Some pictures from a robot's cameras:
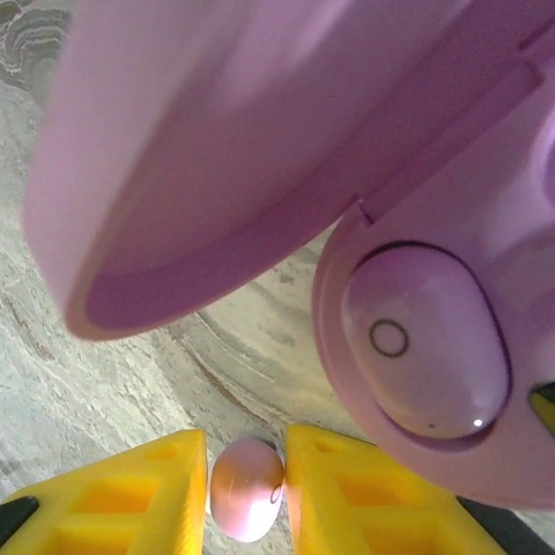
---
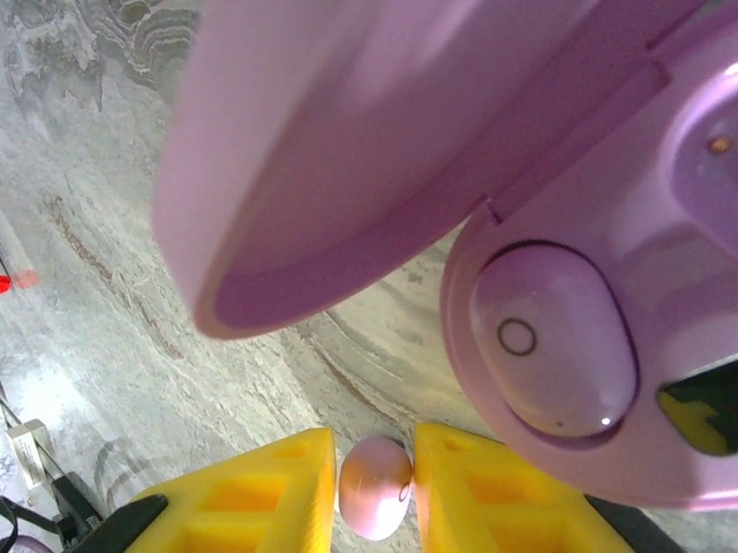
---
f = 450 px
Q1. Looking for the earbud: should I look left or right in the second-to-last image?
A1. Right

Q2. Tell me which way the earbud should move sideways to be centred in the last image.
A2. Left

